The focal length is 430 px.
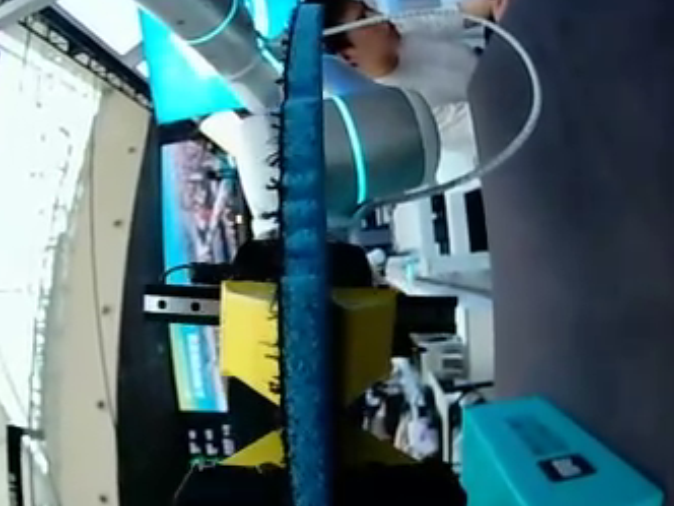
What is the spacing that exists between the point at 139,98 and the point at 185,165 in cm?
138.6

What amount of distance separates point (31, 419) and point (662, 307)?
20.341 feet

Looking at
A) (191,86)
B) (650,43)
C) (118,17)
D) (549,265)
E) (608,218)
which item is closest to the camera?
(650,43)

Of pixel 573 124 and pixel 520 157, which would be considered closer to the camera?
pixel 573 124

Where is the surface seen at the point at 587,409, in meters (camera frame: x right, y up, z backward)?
(0.324, -0.200, -0.459)

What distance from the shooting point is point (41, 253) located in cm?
464.4

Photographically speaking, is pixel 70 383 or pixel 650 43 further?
pixel 70 383

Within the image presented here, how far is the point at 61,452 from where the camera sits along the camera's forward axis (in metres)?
4.54

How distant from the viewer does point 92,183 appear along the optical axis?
5345 millimetres

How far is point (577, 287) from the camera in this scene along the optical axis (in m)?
0.50

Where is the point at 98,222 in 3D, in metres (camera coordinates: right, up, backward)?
(-3.414, 0.442, -5.484)

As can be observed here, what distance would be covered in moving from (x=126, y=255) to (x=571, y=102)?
6494 mm

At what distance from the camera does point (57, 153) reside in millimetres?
4692

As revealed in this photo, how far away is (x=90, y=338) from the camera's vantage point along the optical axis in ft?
17.18

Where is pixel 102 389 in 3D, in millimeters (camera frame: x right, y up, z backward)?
(-3344, -1949, -5277)

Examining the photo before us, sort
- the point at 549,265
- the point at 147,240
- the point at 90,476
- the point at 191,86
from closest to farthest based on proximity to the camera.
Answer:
1. the point at 549,265
2. the point at 191,86
3. the point at 90,476
4. the point at 147,240

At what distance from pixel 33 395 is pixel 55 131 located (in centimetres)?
348.3

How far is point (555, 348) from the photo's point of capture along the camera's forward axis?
577 millimetres

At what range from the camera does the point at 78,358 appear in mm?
5020

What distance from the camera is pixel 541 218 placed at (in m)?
0.61

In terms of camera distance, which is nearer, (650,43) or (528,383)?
(650,43)

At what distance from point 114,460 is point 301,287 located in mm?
6748

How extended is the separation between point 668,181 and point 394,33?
34.47 inches
